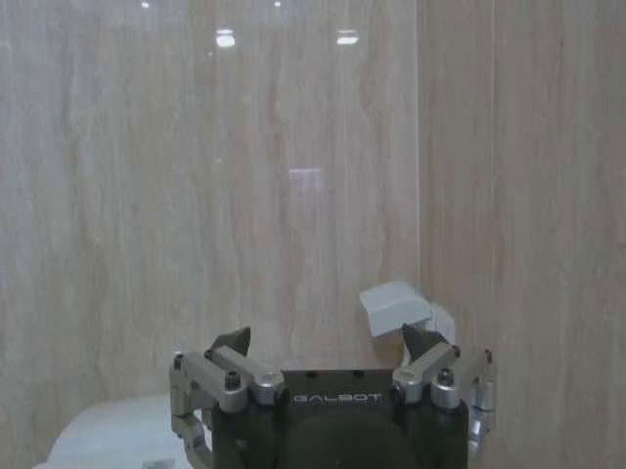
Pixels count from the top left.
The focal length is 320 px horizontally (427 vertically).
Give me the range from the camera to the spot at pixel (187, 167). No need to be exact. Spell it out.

five hundred sixty-one millimetres

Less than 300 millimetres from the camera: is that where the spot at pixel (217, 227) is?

no

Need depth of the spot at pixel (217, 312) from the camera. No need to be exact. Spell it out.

five hundred seventy-four millimetres

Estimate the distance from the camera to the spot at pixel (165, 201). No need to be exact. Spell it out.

five hundred fifty-nine millimetres

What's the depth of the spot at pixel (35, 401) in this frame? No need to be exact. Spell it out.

five hundred fifty-seven millimetres

